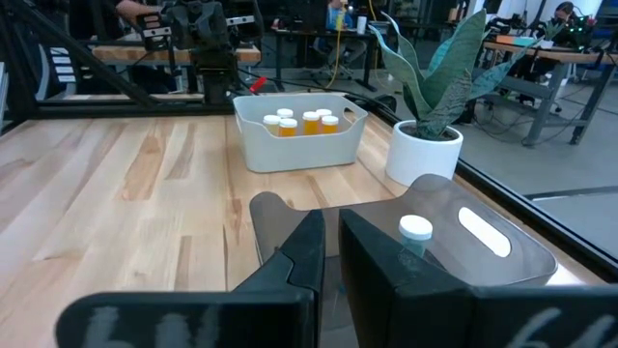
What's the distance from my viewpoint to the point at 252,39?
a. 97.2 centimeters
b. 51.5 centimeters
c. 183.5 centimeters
b. 51.5 centimeters

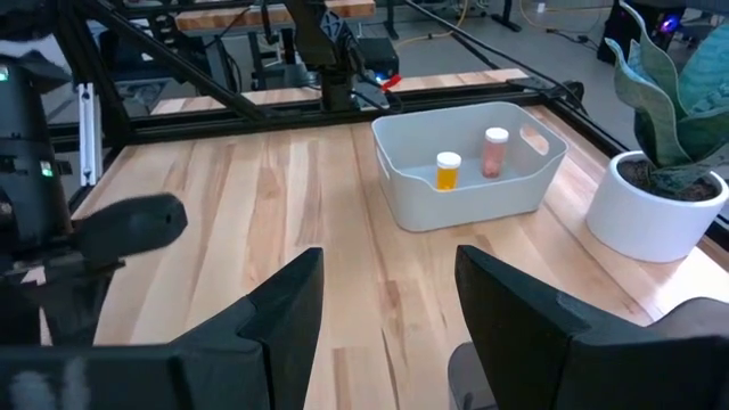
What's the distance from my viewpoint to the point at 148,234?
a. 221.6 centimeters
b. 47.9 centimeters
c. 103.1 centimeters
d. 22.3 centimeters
d. 22.3 centimeters

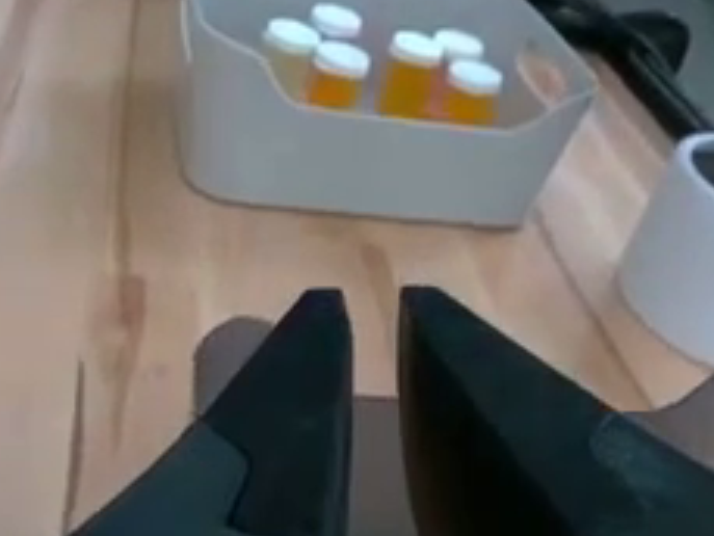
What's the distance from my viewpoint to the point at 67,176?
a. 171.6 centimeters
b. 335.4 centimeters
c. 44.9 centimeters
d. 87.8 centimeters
c. 44.9 centimeters

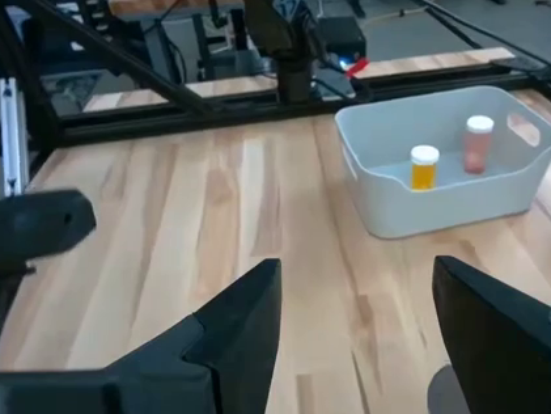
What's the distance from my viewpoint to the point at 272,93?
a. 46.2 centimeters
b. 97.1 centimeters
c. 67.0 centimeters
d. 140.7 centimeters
c. 67.0 centimeters

